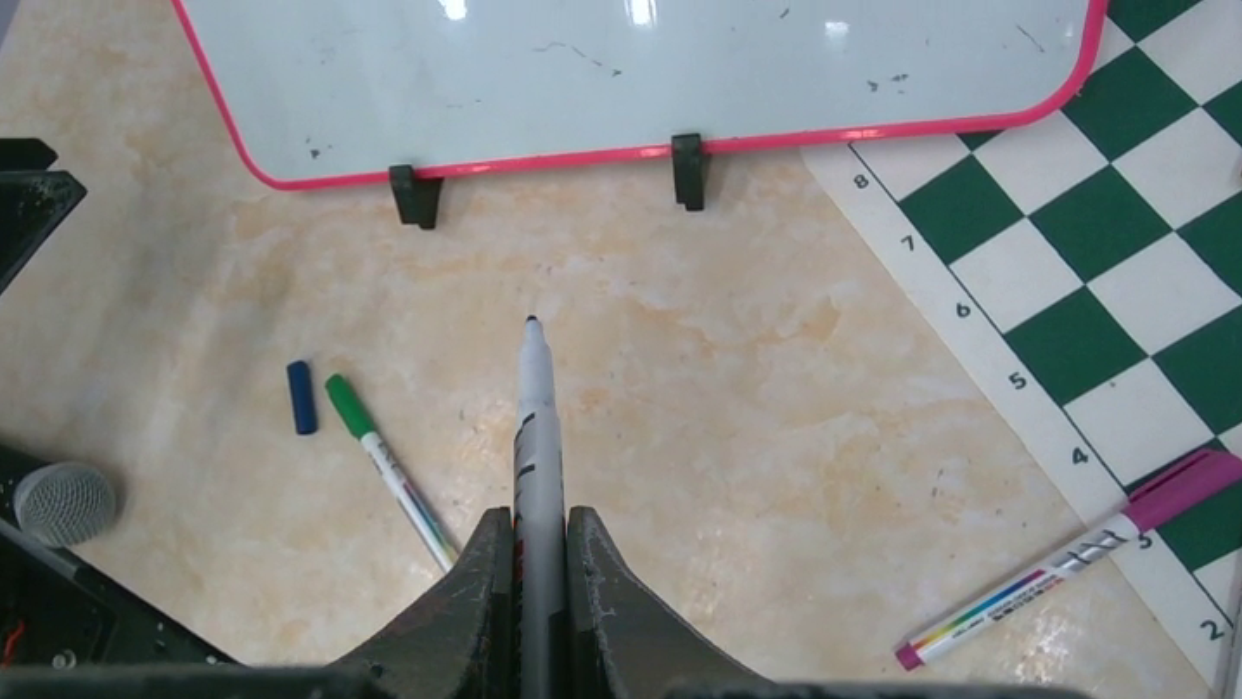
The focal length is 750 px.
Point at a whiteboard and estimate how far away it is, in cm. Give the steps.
Pixel: (457, 85)
Edge pixels: (213, 93), (1073, 93)
Apparent size = 1073 - 213 = 860 px
Physical size ≈ 41.5 cm
Distance = focal length · physical size / apparent size = 750 · 41.5 / 860 = 36.2 cm
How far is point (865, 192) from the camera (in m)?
0.339
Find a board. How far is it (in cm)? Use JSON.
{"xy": [1088, 258], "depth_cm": 30.3}
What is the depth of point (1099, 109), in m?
0.309
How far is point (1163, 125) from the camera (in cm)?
30.0
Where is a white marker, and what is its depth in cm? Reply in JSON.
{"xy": [538, 516], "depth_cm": 12.8}
